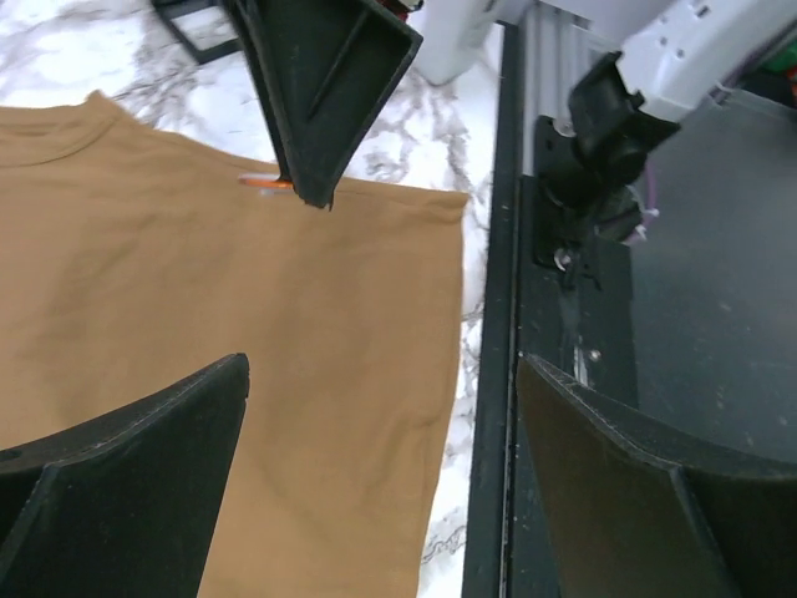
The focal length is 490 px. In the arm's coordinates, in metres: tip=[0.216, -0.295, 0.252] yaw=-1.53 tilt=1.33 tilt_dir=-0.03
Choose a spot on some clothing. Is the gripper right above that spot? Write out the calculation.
Clothing: pixel (137, 246)
Going straight down, the gripper lands at: (314, 466)
Offset right in the image ~ -0.148 m
Offset up in the image ~ 0.158 m
Image right, in the arm's axes = (cos(yaw), sin(yaw)) = (cos(-1.53), sin(-1.53)) = (0.041, -0.999)
Image up, in the arm's axes = (-sin(yaw), cos(yaw)) = (0.999, 0.041)
Move = offset right * image right + offset up * image up = -0.148 * (0.041, -0.999) + 0.158 * (0.999, 0.041) = (0.152, 0.154) m
Goal = tip + move = (0.216, -0.295) + (0.152, 0.154) = (0.368, -0.141) m
Distance to move = sqrt(0.152**2 + 0.154**2) = 0.216 m
Lined up (within 0.02 m)? 0.216 >= 0.02, so no
